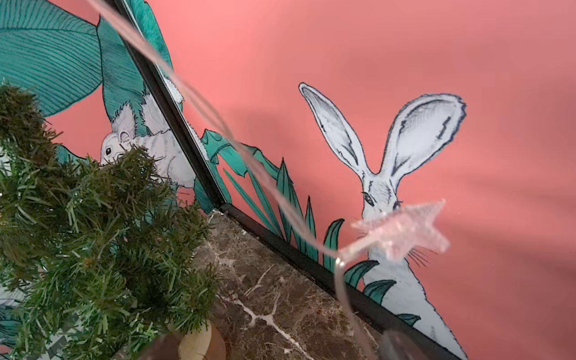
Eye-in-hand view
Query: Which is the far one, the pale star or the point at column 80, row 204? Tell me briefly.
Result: It's the pale star.
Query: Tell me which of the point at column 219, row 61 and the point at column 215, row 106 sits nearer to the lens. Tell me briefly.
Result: The point at column 219, row 61 is the nearer one.
